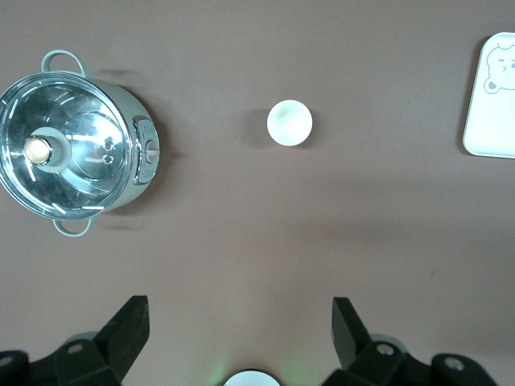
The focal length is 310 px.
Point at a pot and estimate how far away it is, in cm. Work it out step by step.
Location: (79, 141)
Edge pixels: (16, 199), (124, 91)
Size in pixels = √((124 − 16)² + (199 − 91)²) = 153 px
True size ≈ 26.3 cm
Depth = focal length × true size ÷ size in pixels = 310 × 26.3 ÷ 153 = 53.3 cm
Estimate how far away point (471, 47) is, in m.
0.573
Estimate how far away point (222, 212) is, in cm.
65.1
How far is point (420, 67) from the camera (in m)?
0.583
